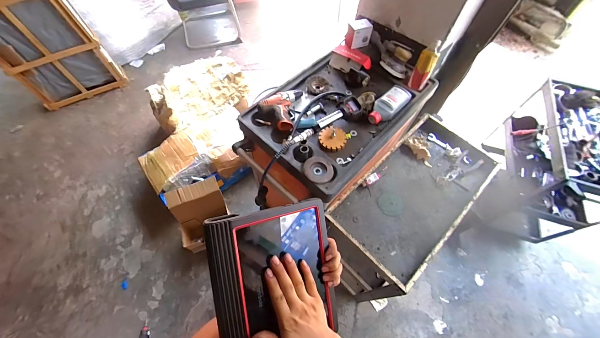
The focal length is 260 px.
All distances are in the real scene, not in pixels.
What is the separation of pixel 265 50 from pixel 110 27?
109.2 cm

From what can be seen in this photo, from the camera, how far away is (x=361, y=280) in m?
0.99

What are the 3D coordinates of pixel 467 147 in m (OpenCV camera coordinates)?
(0.609, -0.077, 0.932)

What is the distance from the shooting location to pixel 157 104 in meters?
1.52

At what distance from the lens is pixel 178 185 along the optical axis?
4.524 feet

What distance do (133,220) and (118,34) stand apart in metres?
1.36

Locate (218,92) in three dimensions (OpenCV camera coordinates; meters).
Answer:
(-0.523, -0.487, 1.638)

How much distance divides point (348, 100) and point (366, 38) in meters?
0.29

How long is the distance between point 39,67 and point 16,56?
11.4 centimetres

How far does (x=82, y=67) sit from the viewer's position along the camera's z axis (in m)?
1.69

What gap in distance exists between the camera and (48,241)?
1.38 metres

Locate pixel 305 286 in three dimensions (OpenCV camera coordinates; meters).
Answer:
(0.010, 0.195, 0.427)

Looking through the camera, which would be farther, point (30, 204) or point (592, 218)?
point (30, 204)

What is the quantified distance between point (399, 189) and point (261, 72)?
60.58 inches

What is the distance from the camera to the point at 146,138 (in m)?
1.74

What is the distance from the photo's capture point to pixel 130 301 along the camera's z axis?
1282 millimetres

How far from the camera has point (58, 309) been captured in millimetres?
1237

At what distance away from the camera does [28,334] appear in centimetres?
119.1

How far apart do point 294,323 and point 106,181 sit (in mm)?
1694

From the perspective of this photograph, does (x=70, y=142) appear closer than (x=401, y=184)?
No

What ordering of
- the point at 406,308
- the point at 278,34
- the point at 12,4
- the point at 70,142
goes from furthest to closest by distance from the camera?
1. the point at 278,34
2. the point at 70,142
3. the point at 12,4
4. the point at 406,308

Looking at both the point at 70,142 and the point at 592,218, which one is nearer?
the point at 592,218

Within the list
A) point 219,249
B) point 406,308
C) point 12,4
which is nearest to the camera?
point 219,249
